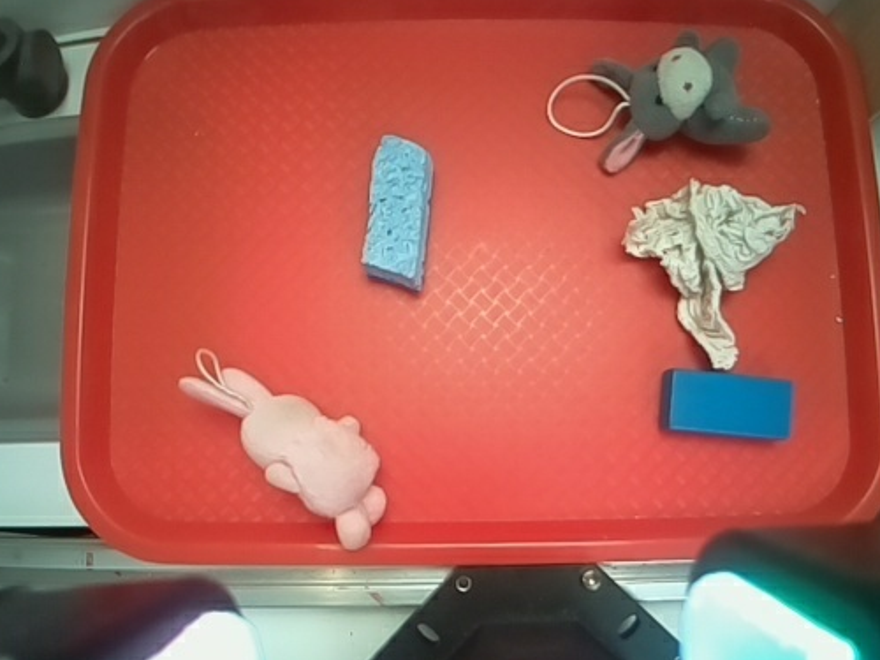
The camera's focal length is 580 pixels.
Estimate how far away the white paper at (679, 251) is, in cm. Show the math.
Physical size ≈ 6.2 cm
Edges: (626, 227), (743, 280)
Size in the image = √((743 − 626)² + (280 − 227)²) = 128 px
Depth = focal length × physical size ÷ size in the image = 580 × 6.2 ÷ 128 = 28.1 cm
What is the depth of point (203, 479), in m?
0.283
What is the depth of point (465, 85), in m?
0.299
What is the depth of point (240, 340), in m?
0.288
